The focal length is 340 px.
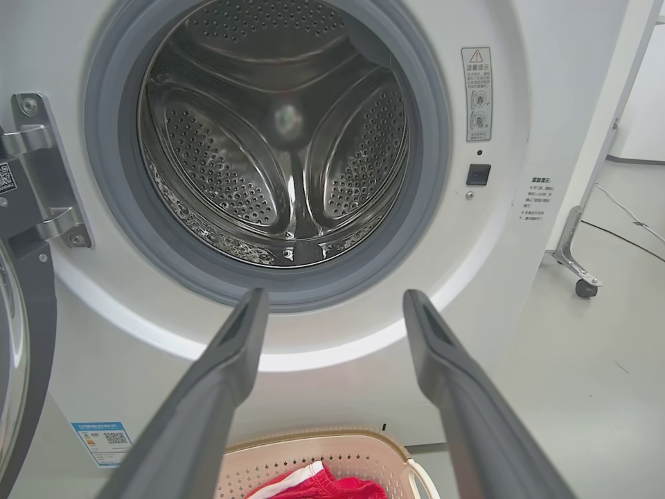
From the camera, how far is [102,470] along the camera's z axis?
1.604 ft

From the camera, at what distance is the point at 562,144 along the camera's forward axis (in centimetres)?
30.4

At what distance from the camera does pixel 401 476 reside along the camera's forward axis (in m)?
0.39

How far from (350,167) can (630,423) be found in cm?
72.4

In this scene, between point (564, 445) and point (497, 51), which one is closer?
point (497, 51)

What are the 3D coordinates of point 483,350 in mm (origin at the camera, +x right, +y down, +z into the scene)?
(195, 130, 422)

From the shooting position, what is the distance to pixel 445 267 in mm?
367

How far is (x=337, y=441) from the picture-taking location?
0.42 meters

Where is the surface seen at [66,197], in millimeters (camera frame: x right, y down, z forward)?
(-236, -46, 303)

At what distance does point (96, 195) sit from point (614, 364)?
3.281ft

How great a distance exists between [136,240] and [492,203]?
35.2 cm

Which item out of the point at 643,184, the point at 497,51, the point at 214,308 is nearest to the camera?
the point at 497,51

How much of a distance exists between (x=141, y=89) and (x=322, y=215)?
1.383ft

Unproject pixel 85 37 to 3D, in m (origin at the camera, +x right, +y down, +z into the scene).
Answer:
(-0.184, -0.158, 0.254)

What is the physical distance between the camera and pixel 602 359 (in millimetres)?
734

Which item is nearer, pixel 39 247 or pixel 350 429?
pixel 39 247

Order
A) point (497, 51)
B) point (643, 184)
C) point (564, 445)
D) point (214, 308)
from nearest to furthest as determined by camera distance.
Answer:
point (497, 51), point (214, 308), point (564, 445), point (643, 184)

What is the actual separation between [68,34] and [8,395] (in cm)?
24.9

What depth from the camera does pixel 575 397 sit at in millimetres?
647

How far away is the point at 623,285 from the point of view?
1.00 meters

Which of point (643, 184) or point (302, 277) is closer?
point (302, 277)

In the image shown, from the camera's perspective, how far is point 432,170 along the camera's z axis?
12.54 inches

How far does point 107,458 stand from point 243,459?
21.5 centimetres
